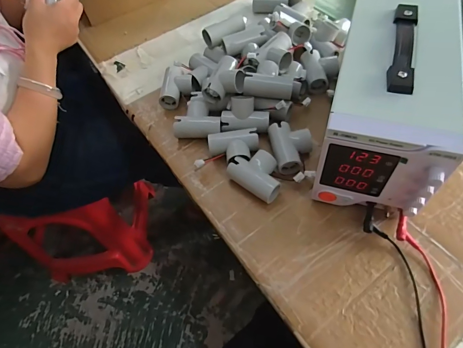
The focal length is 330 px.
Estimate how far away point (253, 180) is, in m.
0.443
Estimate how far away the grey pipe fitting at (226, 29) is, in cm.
58.7
